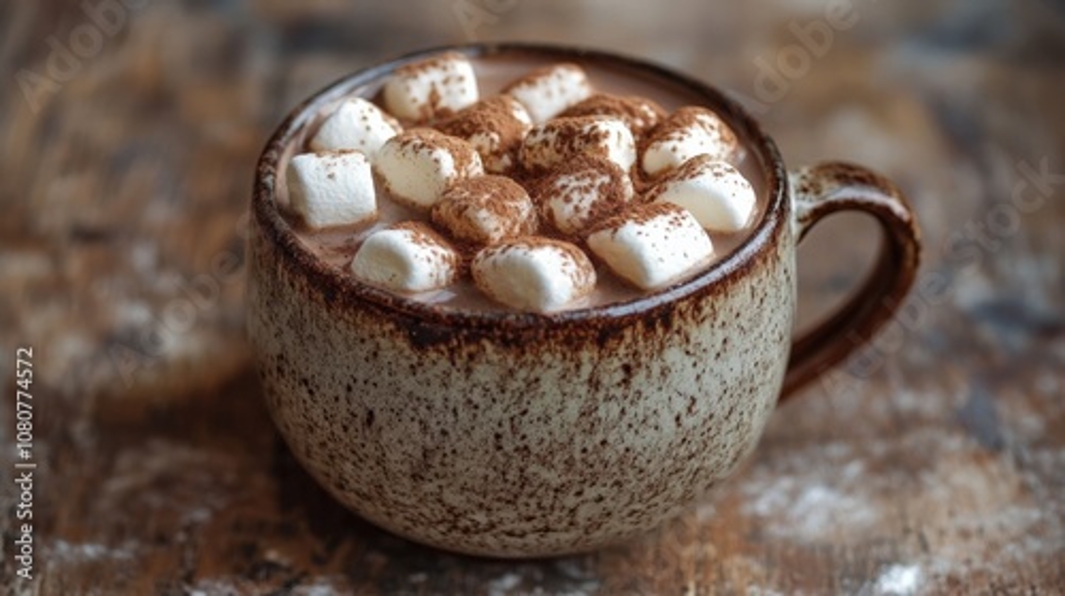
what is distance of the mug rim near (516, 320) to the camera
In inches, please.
15.7 in.
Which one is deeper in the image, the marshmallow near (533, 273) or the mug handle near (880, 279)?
The mug handle.
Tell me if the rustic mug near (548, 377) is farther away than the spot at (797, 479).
Nope.
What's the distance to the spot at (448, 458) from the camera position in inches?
16.3 in.
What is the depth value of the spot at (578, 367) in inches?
15.8 in.
